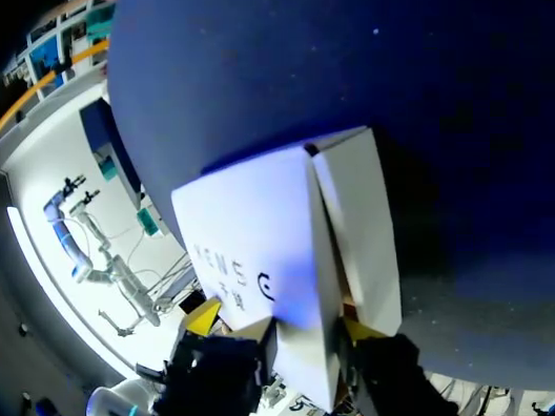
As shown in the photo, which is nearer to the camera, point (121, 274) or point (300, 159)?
point (300, 159)

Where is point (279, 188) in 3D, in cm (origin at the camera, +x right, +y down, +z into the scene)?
(0.1, -0.7, 7.7)

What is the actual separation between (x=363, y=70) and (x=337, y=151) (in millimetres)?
40

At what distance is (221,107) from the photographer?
0.146 metres

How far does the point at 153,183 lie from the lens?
1.542 ft

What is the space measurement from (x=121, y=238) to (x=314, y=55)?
3185 millimetres

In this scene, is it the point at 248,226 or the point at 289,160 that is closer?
the point at 289,160

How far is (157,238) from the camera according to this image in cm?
275.6

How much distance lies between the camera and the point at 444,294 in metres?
0.094

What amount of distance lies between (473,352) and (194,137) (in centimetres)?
30.9

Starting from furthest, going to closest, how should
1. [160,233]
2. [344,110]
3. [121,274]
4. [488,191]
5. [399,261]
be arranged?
1. [160,233]
2. [121,274]
3. [399,261]
4. [344,110]
5. [488,191]

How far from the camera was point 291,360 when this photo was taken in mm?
108

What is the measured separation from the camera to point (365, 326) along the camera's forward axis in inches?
3.12

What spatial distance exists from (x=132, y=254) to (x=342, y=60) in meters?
3.242

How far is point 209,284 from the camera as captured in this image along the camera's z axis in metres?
0.188

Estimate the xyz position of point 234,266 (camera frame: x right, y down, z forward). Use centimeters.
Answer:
(-2.6, 3.4, 12.6)

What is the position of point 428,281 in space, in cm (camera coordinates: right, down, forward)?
(8.5, 4.0, 9.9)

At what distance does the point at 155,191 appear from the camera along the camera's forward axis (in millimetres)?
506

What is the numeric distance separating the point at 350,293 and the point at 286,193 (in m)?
0.052

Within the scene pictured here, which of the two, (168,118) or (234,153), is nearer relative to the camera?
(234,153)

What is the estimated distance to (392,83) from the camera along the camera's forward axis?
0.217ft

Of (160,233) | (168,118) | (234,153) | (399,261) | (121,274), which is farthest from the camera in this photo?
(160,233)

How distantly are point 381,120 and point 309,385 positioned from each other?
148 mm
